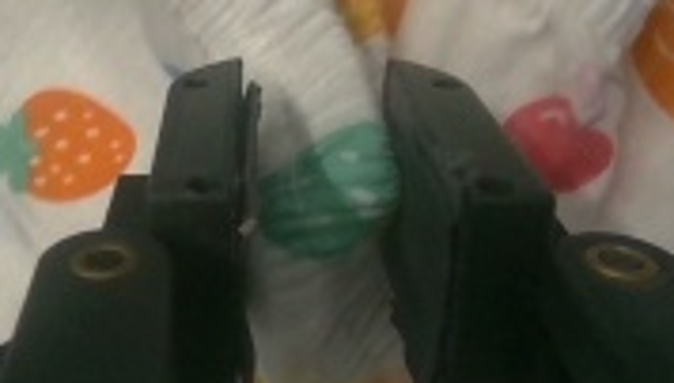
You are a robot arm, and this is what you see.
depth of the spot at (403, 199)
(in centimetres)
Approximately 9.0cm.

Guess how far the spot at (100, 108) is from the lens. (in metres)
Approximately 0.163m.

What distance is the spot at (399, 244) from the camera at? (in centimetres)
Approximately 9.3cm.

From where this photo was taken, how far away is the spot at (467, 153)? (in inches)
Approximately 3.2in.

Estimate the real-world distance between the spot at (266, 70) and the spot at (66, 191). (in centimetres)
Approximately 7.6cm.

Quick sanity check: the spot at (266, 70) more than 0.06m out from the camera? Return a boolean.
True

